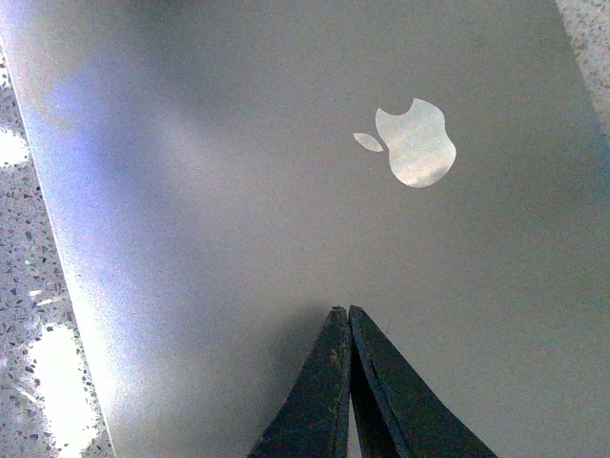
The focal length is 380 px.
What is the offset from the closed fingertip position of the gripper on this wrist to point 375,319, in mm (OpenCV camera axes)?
(13, 3, 12)

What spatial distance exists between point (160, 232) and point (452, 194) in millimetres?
96

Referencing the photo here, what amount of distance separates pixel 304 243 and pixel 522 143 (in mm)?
109

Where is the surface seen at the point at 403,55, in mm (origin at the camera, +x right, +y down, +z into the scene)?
(36, -65, 139)

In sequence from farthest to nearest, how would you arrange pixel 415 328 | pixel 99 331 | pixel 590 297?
pixel 590 297, pixel 415 328, pixel 99 331

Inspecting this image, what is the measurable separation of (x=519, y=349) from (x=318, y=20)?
130mm

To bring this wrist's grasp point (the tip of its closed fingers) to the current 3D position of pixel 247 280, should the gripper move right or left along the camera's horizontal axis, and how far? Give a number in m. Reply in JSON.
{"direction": "left", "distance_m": 0.023}

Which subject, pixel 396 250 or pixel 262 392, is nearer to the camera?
pixel 262 392

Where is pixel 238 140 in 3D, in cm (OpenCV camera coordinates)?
(-1.9, -2.7, 10.8)

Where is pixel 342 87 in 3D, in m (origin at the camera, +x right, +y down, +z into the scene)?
(0.012, -0.048, 0.124)

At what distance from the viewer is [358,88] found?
0.415 ft

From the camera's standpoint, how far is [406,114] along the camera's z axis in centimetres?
13.3

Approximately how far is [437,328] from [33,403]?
119 millimetres

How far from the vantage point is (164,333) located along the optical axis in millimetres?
94

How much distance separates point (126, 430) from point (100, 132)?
7.5cm

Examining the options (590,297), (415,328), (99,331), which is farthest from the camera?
(590,297)

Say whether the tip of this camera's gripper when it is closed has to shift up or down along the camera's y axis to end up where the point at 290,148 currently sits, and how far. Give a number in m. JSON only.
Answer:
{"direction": "up", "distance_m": 0.048}

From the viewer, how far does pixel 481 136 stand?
0.147m

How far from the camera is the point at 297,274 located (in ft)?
0.350

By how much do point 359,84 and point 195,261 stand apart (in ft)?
0.260

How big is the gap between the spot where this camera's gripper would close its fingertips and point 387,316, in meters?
0.021

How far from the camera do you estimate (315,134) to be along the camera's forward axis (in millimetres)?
117

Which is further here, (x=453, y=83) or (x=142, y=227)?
(x=453, y=83)

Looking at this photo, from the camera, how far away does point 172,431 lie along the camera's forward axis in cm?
9.1

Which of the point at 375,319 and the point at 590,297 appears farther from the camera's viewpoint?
the point at 590,297

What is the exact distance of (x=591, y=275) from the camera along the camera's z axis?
14.8 cm

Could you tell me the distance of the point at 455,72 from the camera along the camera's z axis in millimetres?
149
